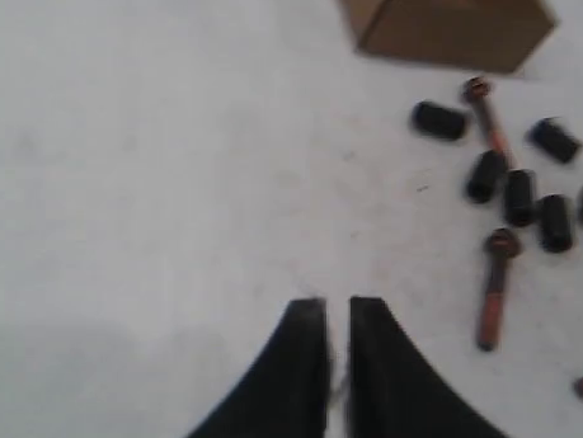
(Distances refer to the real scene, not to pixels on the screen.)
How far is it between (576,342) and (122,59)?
325 millimetres

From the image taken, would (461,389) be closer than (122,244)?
Yes

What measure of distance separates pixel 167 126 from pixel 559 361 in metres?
0.260

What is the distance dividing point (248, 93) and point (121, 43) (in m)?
0.087

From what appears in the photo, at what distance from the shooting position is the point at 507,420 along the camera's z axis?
7.7cm

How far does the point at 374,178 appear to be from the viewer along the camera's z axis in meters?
0.399

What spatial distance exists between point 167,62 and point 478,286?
0.792 ft

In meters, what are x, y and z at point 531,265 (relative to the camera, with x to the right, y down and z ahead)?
(0.154, 0.030, 0.398)

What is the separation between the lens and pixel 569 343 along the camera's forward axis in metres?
0.363

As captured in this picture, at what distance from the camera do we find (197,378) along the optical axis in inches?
3.55

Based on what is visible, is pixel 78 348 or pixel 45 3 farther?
pixel 45 3

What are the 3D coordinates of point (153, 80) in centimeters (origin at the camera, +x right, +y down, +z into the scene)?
(-8.6, -8.7, 39.3)

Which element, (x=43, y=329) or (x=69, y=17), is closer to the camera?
(x=43, y=329)

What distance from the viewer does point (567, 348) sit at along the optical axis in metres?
0.360

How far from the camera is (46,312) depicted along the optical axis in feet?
0.909

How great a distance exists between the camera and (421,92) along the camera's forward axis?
0.484m

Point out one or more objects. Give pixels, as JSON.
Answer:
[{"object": "sleeves", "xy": [520, 197]}]

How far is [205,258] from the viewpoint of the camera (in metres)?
0.318
